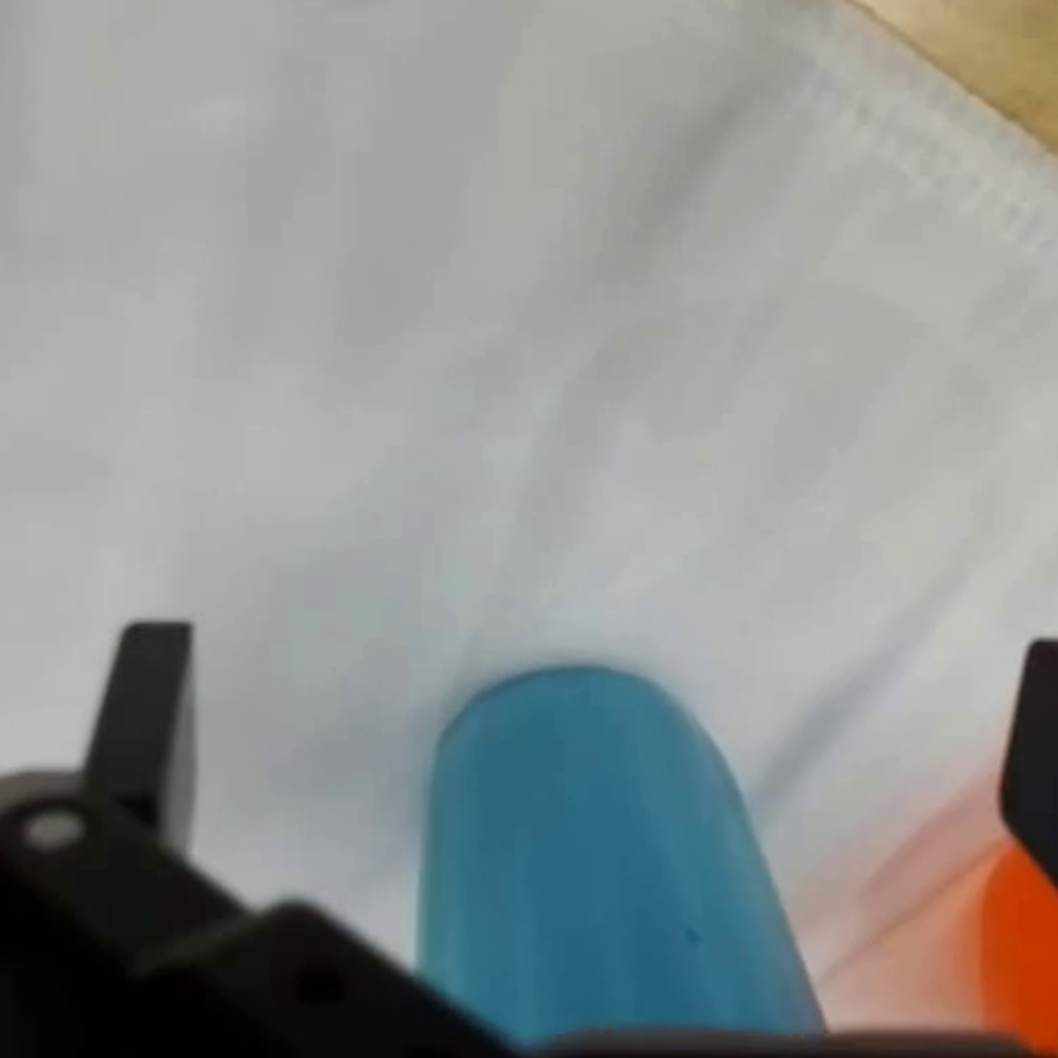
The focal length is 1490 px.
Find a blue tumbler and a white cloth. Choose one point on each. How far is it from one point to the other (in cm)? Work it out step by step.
Blue tumbler: at (604, 922), depth ≈ 21.0 cm
White cloth: at (60, 215), depth ≈ 22.5 cm
Gap across the image ≈ 13.0 cm
Depth gap = 22.5 − 21.0 = 1.5 cm
Straight-line distance = √(gap across the image² + depth gap²) = √(13.0² + 1.5²) = 13.1 cm
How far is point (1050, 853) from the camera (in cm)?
15.1
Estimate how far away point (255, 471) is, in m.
0.249
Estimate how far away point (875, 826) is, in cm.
28.9
